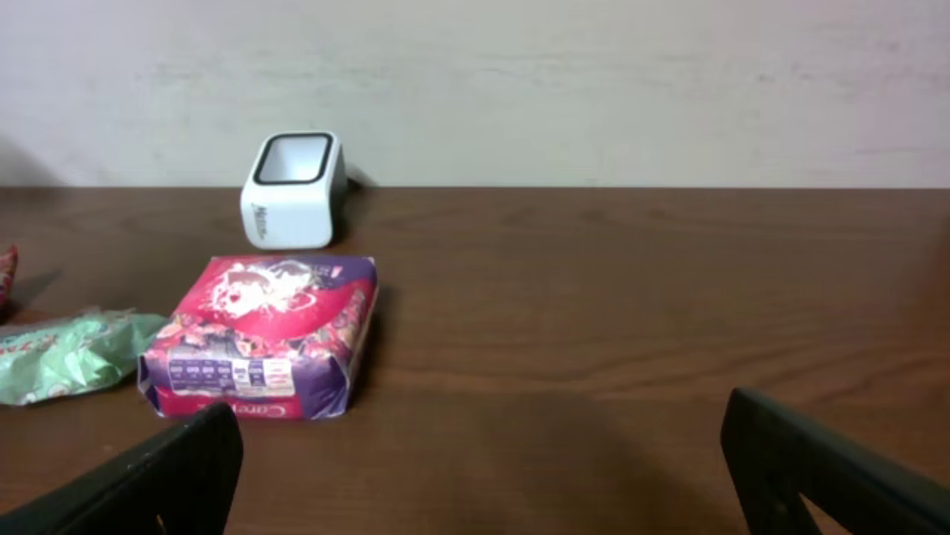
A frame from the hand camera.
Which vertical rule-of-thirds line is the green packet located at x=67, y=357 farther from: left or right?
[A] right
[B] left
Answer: A
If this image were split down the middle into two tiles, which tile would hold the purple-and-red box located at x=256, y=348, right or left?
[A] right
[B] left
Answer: B
